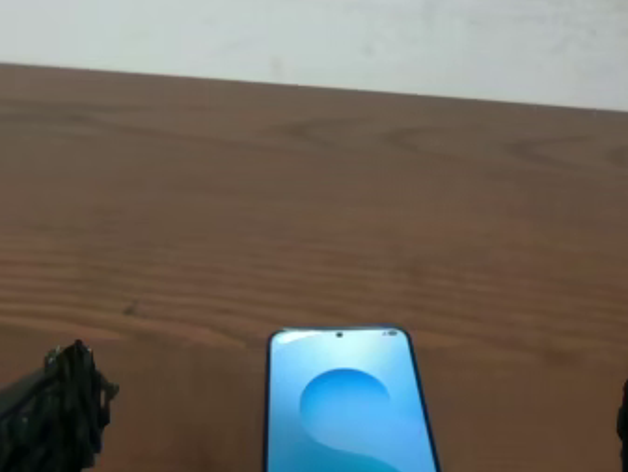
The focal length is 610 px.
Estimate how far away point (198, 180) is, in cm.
44.6
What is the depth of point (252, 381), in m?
0.30
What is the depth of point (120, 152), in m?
0.47
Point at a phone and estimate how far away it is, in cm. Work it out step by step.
Location: (351, 467)
Opposite edges: (267, 421), (427, 421)
Size in the image = 427 - 267 = 160 px
Physical size ≈ 7.3 cm
Distance = focal length * physical size / size in the image = 610 * 7.3 / 160 = 27.8 cm
